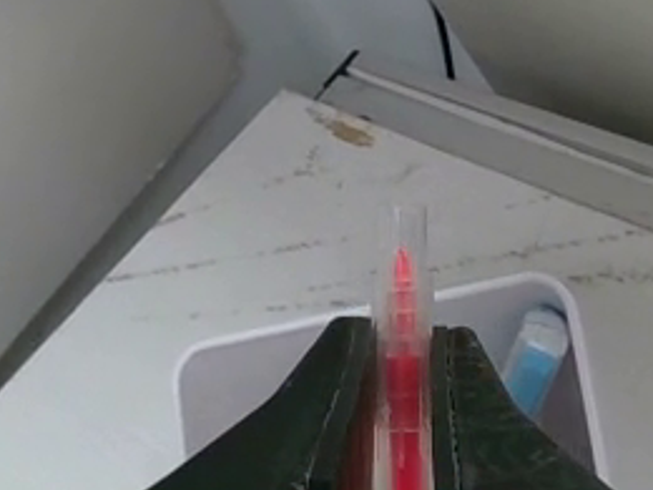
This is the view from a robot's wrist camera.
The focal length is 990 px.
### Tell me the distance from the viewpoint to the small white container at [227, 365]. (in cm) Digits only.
23.9

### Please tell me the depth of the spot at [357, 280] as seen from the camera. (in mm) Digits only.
413

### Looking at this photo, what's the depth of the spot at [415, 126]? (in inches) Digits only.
18.5

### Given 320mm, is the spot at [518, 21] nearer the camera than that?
Nope.

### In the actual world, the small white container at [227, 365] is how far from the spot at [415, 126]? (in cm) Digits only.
25.4

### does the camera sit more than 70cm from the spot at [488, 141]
Nope.

